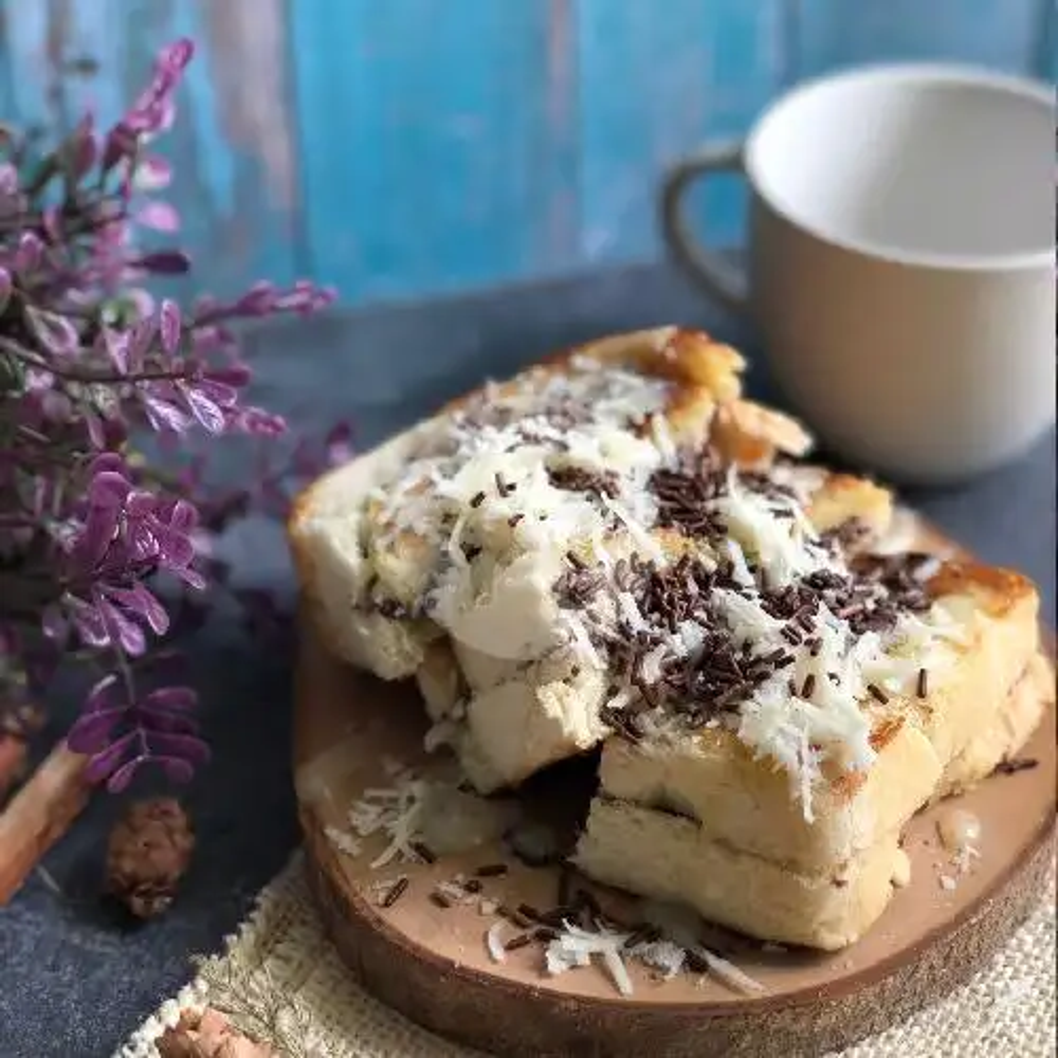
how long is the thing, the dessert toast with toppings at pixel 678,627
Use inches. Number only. 5.5
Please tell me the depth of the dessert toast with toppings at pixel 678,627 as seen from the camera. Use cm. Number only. 52.5
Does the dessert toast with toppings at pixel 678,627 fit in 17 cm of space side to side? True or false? true
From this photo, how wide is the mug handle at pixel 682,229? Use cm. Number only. 2.6
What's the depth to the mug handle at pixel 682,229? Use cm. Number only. 70.0
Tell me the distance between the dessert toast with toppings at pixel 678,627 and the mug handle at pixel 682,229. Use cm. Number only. 20.0
